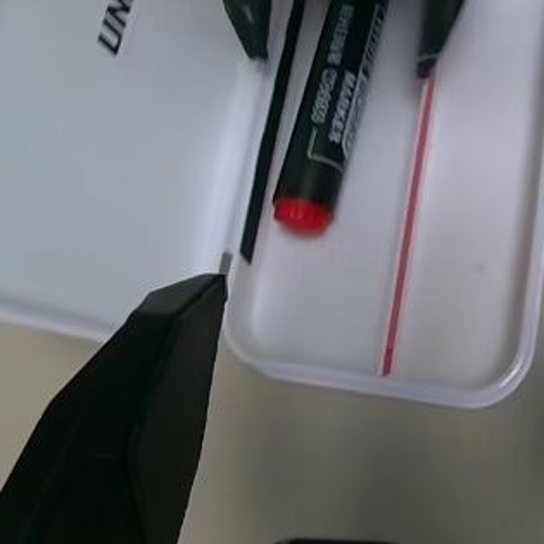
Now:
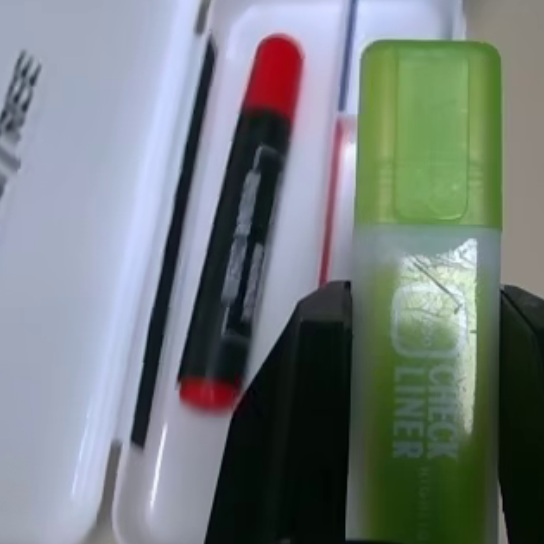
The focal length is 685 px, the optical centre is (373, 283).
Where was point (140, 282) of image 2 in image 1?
[251, 110]
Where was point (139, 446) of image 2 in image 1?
[247, 260]
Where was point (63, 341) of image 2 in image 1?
[181, 154]
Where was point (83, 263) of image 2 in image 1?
[200, 85]
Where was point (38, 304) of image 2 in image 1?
[160, 117]
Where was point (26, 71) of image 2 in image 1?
out of view
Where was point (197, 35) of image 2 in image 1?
out of view
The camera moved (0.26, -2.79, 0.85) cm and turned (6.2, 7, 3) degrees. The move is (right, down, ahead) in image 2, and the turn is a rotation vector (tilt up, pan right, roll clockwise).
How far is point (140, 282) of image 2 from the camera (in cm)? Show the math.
Match in image 1: (251, 110)
Lens distortion: small
With the camera's turn undone = (251, 110) rotated by (-6.2, -7, -3) degrees = (159, 192)
Shift in y = 192 - 282 = -90 px
Pixels from centre = 192 - 283 = -91 px
Depth = (focal length · move down - pixels from centre · move ahead) / shift = (685 · (-2.79) - (-91) · 0.85) / (-90) = (-1911.15 - (-77.35)) / (-90) = -1833.8 / (-90) = 20.4 cm
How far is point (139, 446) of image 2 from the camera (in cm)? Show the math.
Match in image 1: (247, 260)
Lens distortion: small
With the camera's turn undone = (247, 260) rotated by (-6.2, -7, -3) degrees = (158, 344)
Shift in y = 344 - 446 = -102 px
Pixels from centre = 344 - 283 = 61 px
Depth = (focal length · move down - pixels from centre · move ahead) / shift = (685 · (-2.79) - 61 · 0.85) / (-102) = (-1911.15 - 51.85) / (-102) = -1963 / (-102) = 19.2 cm
